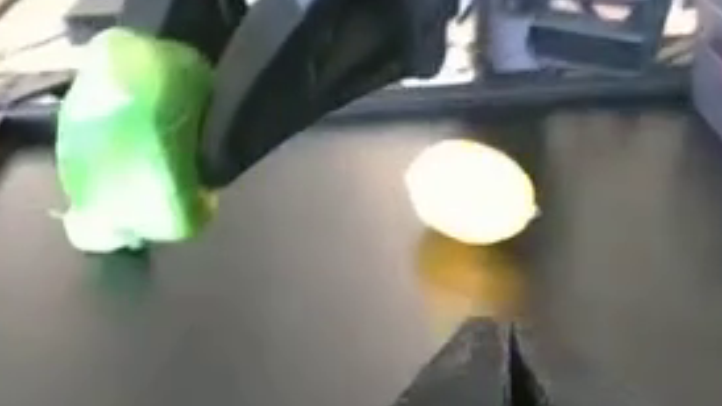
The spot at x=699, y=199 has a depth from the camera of 474 mm.
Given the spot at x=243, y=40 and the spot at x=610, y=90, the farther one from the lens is the spot at x=610, y=90.
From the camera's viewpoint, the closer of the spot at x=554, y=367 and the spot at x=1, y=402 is the spot at x=554, y=367.
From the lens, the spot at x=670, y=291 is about 404 mm away.
